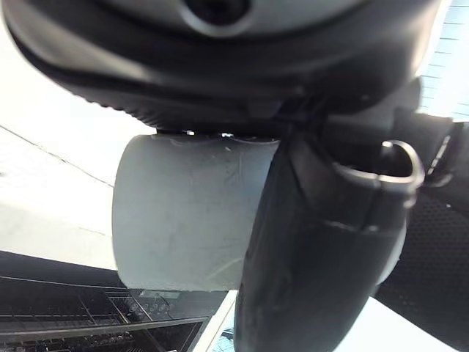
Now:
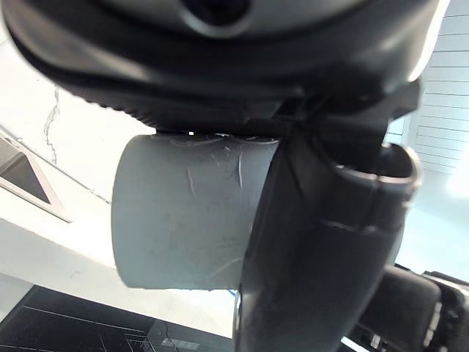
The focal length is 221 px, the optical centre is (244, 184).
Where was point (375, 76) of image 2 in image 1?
on the gripper
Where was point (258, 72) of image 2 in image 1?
on the gripper
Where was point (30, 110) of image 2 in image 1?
out of view
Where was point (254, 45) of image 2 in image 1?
on the gripper
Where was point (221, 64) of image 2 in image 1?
on the gripper
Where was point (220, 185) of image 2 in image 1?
moved
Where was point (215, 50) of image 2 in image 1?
on the gripper
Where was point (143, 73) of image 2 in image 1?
on the gripper
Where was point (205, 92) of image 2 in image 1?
on the gripper
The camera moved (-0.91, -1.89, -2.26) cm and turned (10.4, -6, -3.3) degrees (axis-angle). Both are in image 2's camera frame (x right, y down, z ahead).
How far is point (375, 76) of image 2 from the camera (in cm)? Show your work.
Same point in image 1: it moves with the camera, so can't triangulate
Estimated depth ≈ 4.8 cm
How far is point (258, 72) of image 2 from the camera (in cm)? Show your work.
Same point in image 1: it moves with the camera, so can't triangulate
Estimated depth ≈ 4.8 cm
